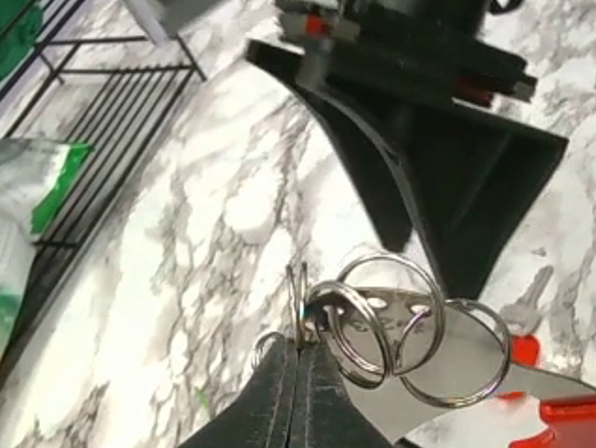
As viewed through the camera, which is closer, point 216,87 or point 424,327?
point 424,327

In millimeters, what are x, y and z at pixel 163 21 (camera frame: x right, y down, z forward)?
(-46, -69, 257)

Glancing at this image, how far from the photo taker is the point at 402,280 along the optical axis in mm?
468

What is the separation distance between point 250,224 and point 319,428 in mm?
464

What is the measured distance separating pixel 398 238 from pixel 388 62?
136 millimetres

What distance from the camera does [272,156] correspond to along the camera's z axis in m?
0.598

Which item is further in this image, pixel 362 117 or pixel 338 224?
pixel 338 224

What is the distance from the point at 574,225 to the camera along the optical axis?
0.447 meters

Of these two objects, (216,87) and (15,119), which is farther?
(15,119)

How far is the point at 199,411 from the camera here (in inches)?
18.24

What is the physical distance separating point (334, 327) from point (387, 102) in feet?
0.397

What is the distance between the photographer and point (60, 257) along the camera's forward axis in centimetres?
60.6

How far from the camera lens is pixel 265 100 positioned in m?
0.652

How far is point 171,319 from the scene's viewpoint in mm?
524

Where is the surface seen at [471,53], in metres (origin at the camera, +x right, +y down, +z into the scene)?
(0.062, -0.061, 0.264)

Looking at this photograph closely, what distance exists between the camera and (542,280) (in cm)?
43.1

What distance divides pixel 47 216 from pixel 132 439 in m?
0.191
